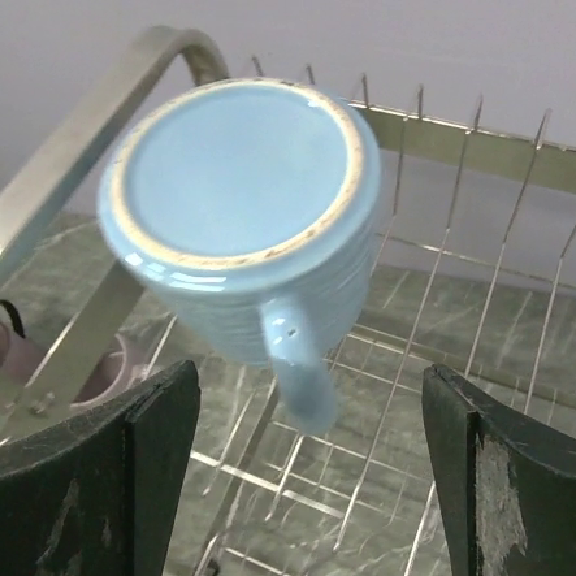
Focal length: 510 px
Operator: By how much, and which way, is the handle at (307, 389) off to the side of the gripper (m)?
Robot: Left: 0.004 m.
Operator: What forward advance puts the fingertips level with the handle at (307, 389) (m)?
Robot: 0.007 m.
